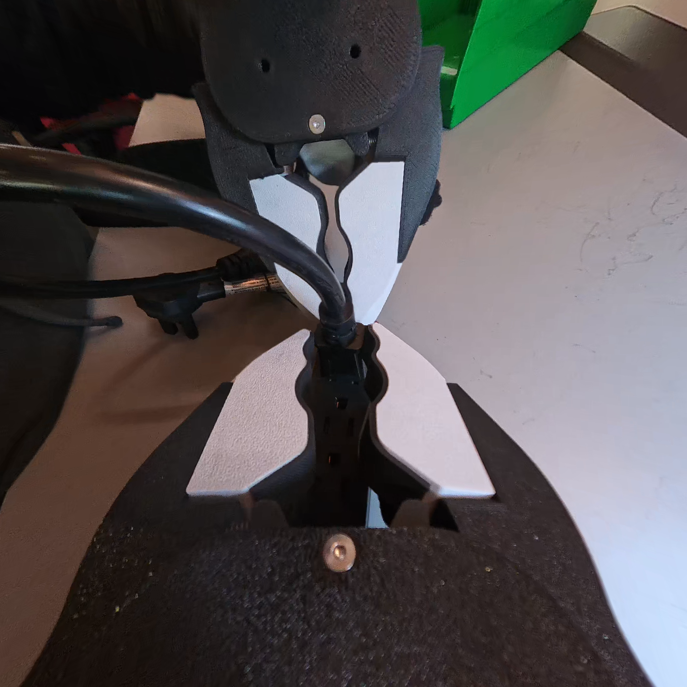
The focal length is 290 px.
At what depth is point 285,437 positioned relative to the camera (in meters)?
0.073

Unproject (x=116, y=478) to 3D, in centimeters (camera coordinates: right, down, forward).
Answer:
(-14.0, 8.3, 17.7)

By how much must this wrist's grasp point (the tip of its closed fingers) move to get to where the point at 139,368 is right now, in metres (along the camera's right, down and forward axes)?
(-0.151, 0.027, 0.070)

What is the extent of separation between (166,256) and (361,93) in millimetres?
243

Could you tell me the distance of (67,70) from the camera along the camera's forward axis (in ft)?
0.690

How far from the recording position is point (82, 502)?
0.174 metres

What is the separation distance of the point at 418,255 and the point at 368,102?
140 millimetres

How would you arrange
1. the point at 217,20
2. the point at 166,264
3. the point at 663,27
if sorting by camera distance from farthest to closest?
the point at 663,27, the point at 166,264, the point at 217,20

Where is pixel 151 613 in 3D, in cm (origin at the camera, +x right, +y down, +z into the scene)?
(-2.8, 3.9, 4.2)

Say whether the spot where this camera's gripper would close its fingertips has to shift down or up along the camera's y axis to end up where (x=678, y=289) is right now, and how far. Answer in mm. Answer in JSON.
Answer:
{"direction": "up", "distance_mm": 27}

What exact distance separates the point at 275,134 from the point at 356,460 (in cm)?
14.2

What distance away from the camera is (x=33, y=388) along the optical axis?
0.195m

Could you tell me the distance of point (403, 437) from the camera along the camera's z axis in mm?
73

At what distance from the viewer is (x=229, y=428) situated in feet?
0.249

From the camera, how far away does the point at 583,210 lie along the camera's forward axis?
22.9 cm

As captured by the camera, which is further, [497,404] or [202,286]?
[202,286]

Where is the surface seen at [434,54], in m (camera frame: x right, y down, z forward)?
(0.030, -0.097, 0.096)

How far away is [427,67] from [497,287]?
0.480 feet

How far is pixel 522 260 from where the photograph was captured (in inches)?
8.45

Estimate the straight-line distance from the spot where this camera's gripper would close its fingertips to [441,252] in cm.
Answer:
13.1

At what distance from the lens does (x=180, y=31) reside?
0.179 meters

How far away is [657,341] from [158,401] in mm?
321

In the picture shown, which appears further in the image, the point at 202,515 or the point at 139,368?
the point at 139,368

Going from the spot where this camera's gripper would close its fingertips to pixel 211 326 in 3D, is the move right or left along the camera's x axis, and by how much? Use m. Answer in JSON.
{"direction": "left", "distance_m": 0.102}

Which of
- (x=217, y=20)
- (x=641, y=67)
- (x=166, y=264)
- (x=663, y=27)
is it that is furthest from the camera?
(x=663, y=27)

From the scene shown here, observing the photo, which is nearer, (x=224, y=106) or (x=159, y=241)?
(x=224, y=106)

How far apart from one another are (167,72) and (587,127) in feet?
1.205
